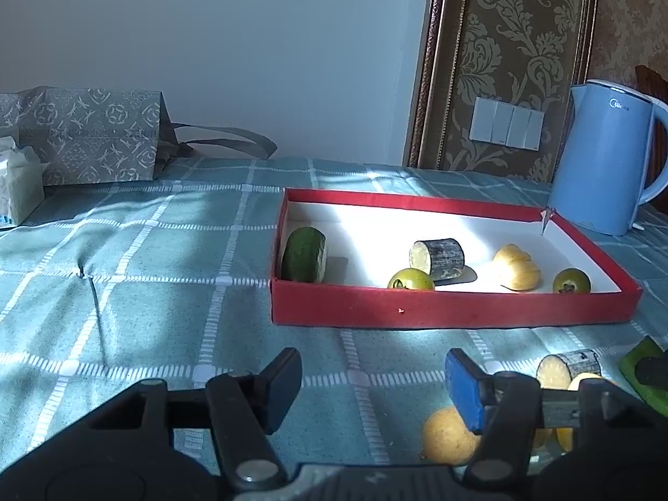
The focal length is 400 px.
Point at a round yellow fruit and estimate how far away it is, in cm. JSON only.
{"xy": [409, 277], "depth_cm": 26.8}
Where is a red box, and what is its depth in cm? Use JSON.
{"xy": [371, 231], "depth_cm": 39.7}
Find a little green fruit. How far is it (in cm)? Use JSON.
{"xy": [570, 279], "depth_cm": 31.2}
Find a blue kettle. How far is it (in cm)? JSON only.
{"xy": [597, 188], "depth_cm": 53.3}
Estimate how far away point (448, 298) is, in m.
0.260
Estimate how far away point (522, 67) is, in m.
0.720
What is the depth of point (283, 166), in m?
0.581
